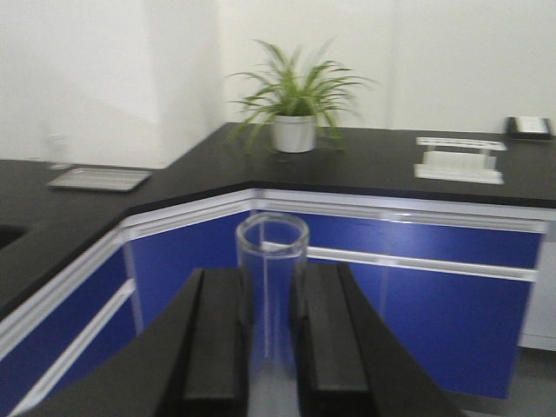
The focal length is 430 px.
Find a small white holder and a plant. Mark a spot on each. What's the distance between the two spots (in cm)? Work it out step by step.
Small white holder: at (470, 167), depth: about 122.4 cm
Plant: at (315, 91), depth: about 144.7 cm
Difference across the image: about 49.3 cm
Depth difference = 144.7 - 122.4 = 22.3 cm
Distance = sqrt(difference across the image^2 + depth difference^2) = sqrt(49.3^2 + 22.3^2) = 54.1 cm
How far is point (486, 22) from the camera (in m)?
1.61
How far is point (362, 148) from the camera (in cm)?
151.2
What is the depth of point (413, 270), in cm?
123.9
